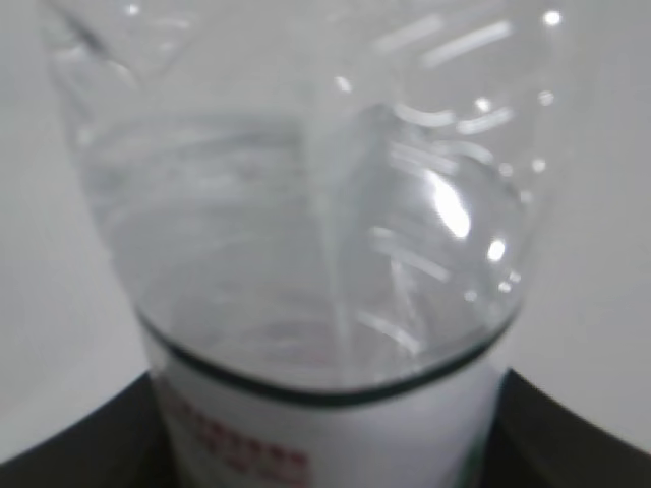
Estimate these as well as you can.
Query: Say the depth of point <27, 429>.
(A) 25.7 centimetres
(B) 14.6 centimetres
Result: A
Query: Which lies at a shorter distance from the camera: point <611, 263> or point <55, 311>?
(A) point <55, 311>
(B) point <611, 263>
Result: A
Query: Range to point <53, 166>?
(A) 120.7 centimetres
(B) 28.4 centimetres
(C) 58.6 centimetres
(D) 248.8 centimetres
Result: B
